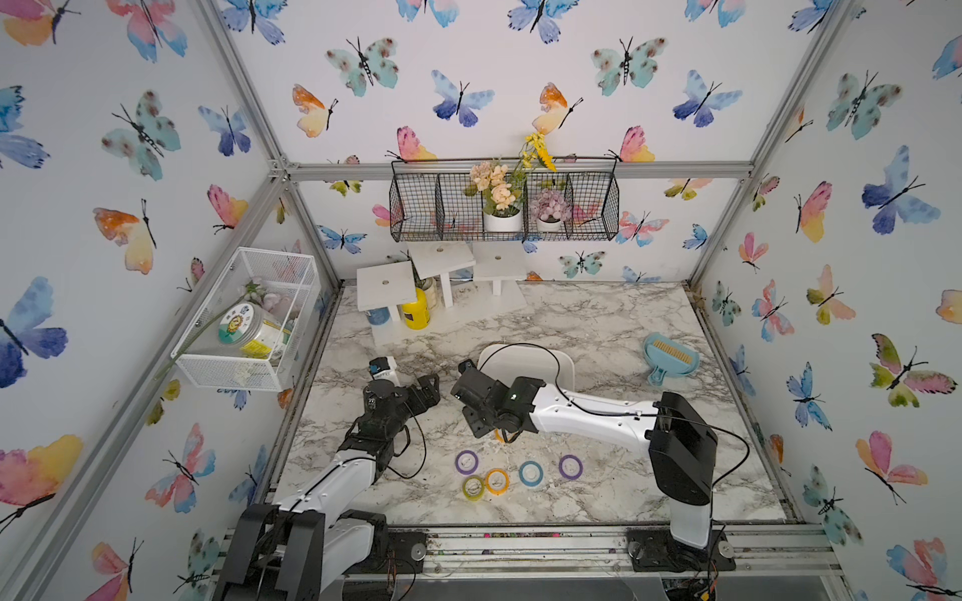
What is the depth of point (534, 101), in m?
0.86
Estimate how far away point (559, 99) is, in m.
0.86
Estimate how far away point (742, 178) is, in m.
0.98
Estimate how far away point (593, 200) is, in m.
1.00
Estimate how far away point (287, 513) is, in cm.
45.2
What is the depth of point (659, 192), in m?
1.03
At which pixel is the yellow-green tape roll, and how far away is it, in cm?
(473, 498), 81.8 cm
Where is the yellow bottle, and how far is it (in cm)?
(416, 316), 103.9 cm
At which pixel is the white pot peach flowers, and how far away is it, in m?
(501, 191), 0.828 m
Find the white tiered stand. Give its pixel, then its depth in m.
(392, 286), 1.015 m
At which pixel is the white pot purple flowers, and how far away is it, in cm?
(549, 209), 88.7 cm
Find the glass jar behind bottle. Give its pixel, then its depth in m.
(433, 285), 1.111 m
